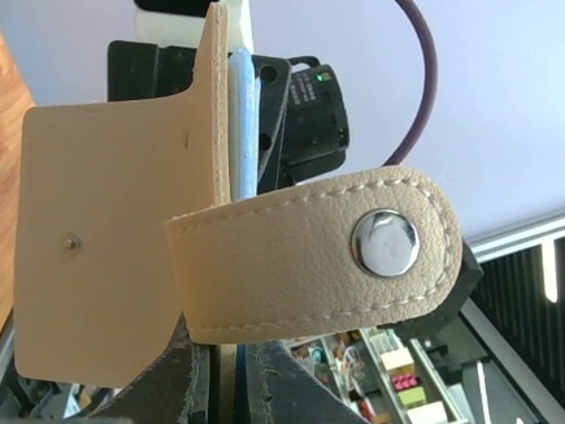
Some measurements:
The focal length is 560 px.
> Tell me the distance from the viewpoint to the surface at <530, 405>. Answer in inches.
173.5 inches
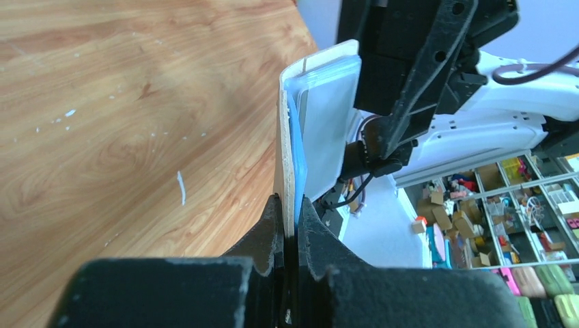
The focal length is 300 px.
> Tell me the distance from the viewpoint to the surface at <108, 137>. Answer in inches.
9.5 inches
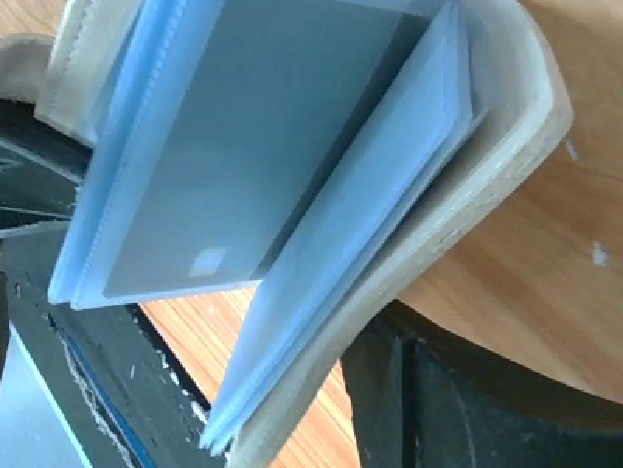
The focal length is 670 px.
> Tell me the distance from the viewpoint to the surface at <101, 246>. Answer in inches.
5.3 inches
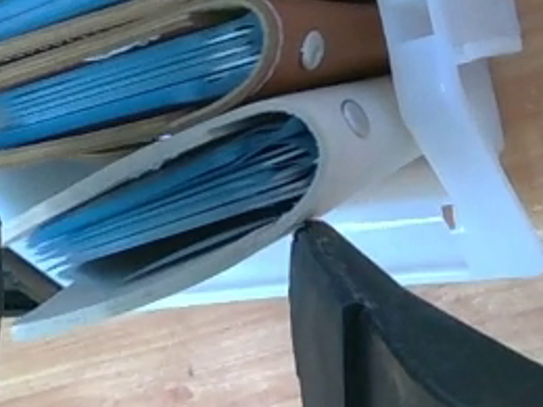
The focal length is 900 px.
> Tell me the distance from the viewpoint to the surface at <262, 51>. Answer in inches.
5.6 inches
